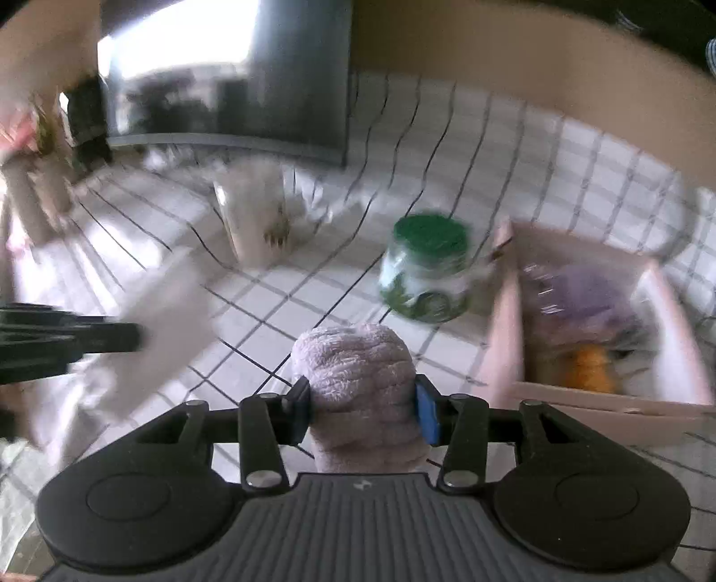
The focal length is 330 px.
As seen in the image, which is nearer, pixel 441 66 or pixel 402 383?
pixel 402 383

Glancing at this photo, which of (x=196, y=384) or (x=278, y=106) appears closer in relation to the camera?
(x=196, y=384)

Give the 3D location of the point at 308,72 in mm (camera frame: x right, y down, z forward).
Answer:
(-60, -253, 293)

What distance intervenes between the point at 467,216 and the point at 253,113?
30.2 centimetres

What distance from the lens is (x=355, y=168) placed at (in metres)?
0.416

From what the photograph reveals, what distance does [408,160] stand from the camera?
0.382 meters

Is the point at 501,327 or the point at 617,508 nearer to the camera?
the point at 617,508

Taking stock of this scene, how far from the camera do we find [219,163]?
51.8cm

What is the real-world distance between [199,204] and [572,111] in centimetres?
48.7

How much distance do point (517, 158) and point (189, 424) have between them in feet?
1.350

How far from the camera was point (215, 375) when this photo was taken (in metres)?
0.263

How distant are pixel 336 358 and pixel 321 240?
0.283m

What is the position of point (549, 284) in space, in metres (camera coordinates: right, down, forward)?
(0.165, -0.019, 0.265)

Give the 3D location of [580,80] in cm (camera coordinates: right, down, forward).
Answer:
(23.8, -24.9, 24.5)

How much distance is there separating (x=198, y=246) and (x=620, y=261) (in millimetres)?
494

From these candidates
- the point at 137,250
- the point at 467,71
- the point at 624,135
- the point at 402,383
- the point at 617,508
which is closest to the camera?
the point at 617,508

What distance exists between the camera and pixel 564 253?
1.017ft

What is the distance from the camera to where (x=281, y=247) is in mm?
356

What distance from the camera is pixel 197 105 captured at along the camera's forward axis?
40.8 cm

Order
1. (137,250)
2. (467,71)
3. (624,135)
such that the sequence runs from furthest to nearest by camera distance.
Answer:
(137,250) > (467,71) > (624,135)

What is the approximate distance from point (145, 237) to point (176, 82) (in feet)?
0.904

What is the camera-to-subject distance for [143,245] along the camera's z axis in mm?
389

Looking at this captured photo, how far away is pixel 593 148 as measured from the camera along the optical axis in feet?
0.901
